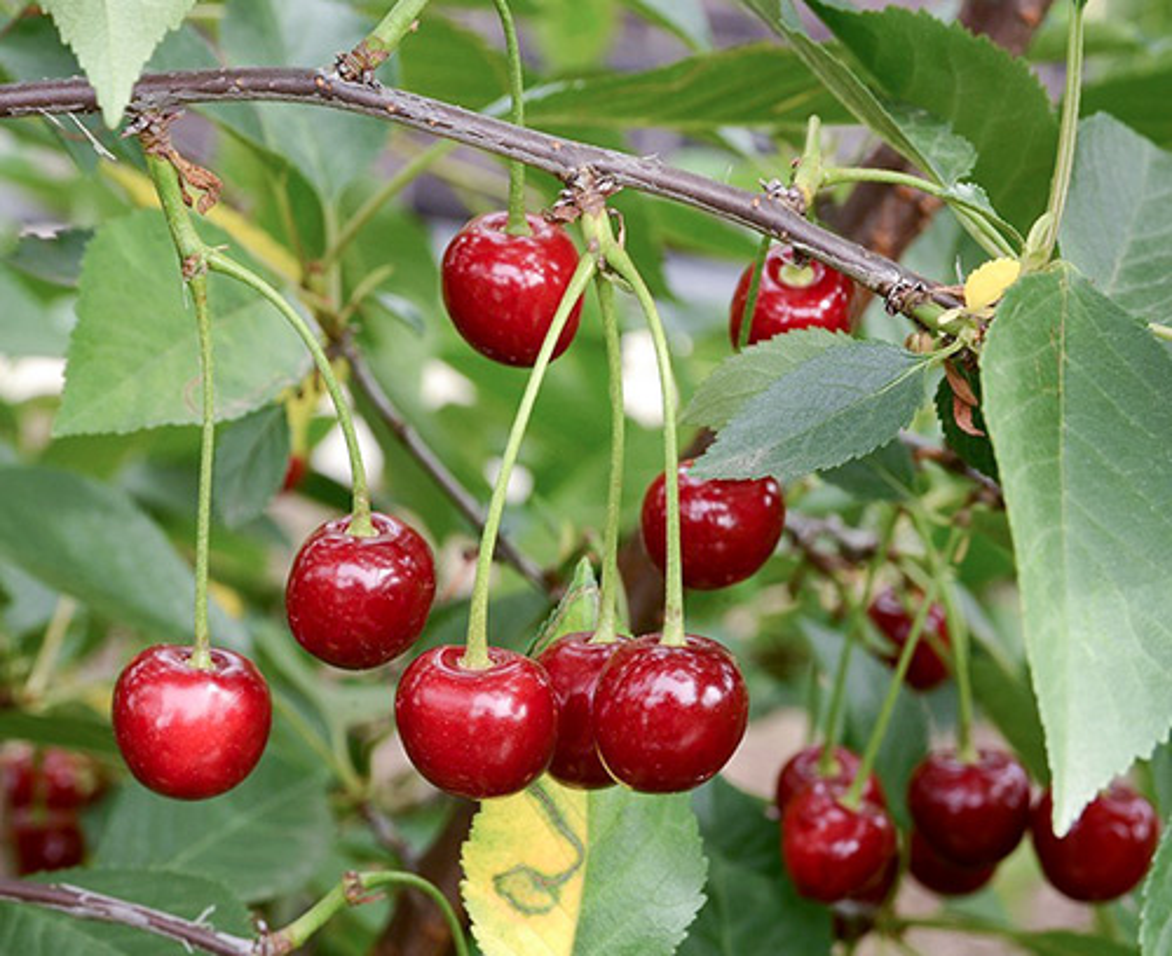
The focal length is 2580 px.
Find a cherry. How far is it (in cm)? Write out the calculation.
Pixel: (477, 720)
Edge pixels: (397, 694), (552, 746)
Size in pixels = sqrt((552 - 397)**2 + (746 - 694)**2) = 163 px
True size ~ 2.0 cm
Depth = focal length * true size / size in pixels = 2580 * 2.0 / 163 = 31.7 cm
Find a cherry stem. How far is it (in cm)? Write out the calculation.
Pixel: (671, 444)
Edge pixels: (605, 214), (685, 640)
Size in pixels = sqrt((685 - 605)**2 + (640 - 214)**2) = 433 px
True size ~ 5.4 cm
Depth = focal length * true size / size in pixels = 2580 * 5.4 / 433 = 32.2 cm
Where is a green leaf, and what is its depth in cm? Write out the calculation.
Pixel: (165, 338)
Edge pixels: (78, 317), (303, 373)
Size in pixels = sqrt((303 - 78)**2 + (373 - 317)**2) = 232 px
True size ~ 3.8 cm
Depth = focal length * true size / size in pixels = 2580 * 3.8 / 232 = 42.3 cm
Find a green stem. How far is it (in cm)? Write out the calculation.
Pixel: (507, 467)
Edge pixels: (460, 659), (582, 256)
Size in pixels = sqrt((582 - 460)**2 + (659 - 256)**2) = 421 px
True size ~ 5.3 cm
Depth = focal length * true size / size in pixels = 2580 * 5.3 / 421 = 32.5 cm
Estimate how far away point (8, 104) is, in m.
0.318
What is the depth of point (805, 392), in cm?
33.1
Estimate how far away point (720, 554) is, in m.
0.362
